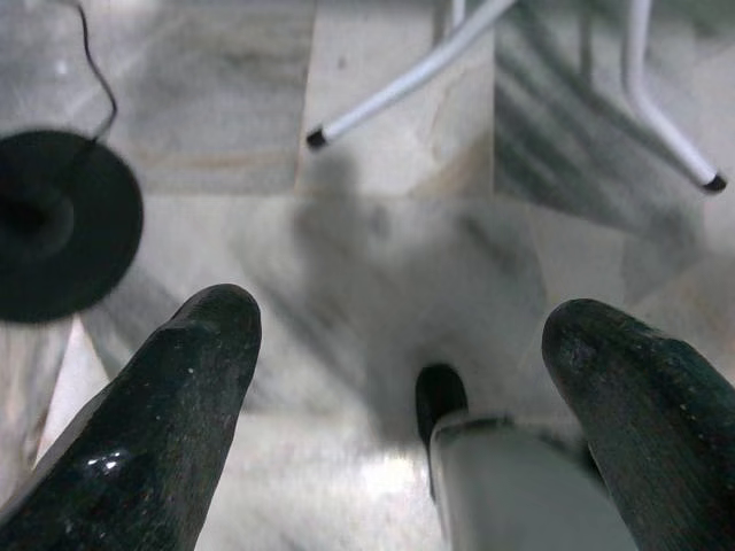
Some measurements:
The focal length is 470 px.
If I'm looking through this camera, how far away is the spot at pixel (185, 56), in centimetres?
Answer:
That's 72.5 centimetres.
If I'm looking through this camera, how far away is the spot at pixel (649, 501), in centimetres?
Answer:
That's 6.9 centimetres.
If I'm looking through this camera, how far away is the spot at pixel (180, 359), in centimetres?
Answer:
That's 6.8 centimetres.
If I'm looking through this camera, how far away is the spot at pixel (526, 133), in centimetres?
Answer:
That's 70.6 centimetres.
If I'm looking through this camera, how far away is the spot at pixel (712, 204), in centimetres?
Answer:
That's 69.3 centimetres.
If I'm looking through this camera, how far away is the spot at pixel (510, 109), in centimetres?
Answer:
That's 71.2 centimetres.
